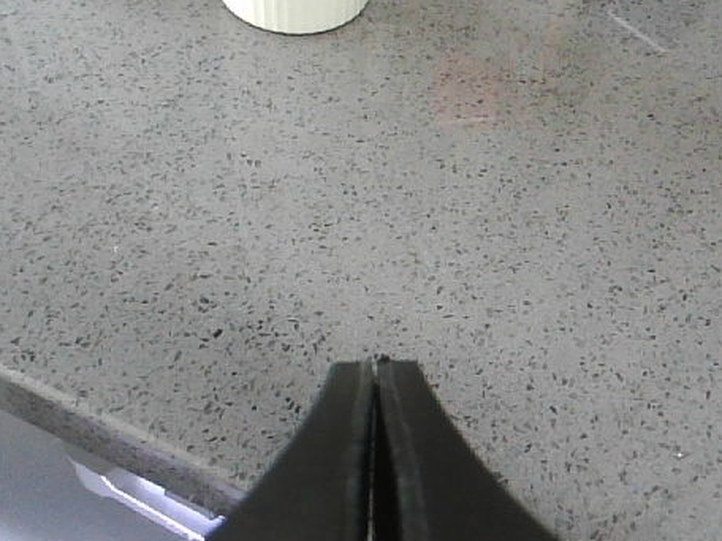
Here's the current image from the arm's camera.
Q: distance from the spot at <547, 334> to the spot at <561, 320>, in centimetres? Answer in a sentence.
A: In the real scene, the spot at <547, 334> and the spot at <561, 320> are separated by 0.9 centimetres, point to point.
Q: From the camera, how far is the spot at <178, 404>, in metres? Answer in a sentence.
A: The spot at <178, 404> appears at a camera distance of 0.254 metres.
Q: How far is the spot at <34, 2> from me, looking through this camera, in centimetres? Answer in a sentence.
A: In this image, the depth of the spot at <34, 2> is roughly 36.1 centimetres.
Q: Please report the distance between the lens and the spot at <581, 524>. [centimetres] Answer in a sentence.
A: The spot at <581, 524> appears at a camera distance of 23.5 centimetres.
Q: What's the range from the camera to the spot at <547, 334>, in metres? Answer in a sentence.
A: The camera sees the spot at <547, 334> at a depth of 0.276 metres.
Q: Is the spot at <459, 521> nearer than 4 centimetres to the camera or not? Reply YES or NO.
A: NO.
